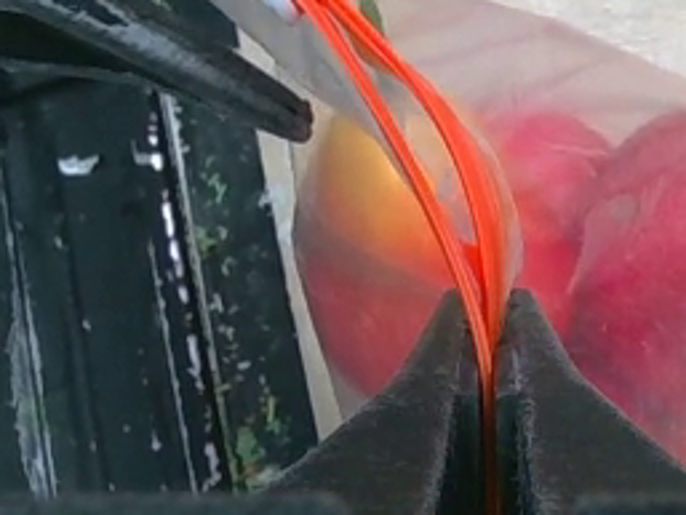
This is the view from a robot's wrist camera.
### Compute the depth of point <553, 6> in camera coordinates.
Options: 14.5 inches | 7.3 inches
14.5 inches

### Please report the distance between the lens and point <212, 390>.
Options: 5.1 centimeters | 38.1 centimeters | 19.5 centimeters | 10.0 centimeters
38.1 centimeters

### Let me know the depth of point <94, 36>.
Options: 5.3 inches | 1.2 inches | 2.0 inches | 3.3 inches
5.3 inches

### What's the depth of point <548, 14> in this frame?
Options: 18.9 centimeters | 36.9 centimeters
36.9 centimeters

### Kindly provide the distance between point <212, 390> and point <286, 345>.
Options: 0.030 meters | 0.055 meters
0.030 meters

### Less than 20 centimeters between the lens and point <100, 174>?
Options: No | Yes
No

